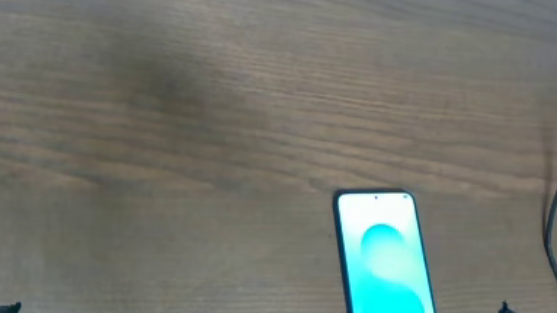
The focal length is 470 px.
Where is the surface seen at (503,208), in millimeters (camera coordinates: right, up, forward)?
(214, -50, 455)

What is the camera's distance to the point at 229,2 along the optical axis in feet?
1.432

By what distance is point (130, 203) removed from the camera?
13.50 inches

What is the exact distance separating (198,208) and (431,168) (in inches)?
8.73

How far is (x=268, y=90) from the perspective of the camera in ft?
1.364

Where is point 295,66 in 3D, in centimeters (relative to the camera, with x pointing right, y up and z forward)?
(1.5, 8.2, 43.6)

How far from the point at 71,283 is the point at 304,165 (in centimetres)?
20.1

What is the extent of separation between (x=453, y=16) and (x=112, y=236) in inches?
16.65

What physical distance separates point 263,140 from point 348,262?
0.121 metres

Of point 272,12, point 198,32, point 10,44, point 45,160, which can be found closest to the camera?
point 45,160

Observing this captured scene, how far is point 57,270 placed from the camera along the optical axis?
1.020 ft

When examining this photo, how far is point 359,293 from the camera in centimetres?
37.0

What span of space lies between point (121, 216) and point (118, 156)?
0.152 feet

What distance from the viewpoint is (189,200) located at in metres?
0.358

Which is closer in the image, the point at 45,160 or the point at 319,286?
the point at 45,160

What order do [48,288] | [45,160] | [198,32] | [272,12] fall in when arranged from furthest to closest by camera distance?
[272,12], [198,32], [45,160], [48,288]

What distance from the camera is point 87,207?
33.2cm

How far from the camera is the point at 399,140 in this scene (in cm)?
44.4

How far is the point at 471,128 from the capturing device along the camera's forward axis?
1.570 feet

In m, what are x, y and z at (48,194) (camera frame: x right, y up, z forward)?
(-0.163, -0.027, 0.326)

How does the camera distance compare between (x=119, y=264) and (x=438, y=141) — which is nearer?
(x=119, y=264)

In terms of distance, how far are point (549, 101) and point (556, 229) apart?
14.8 centimetres
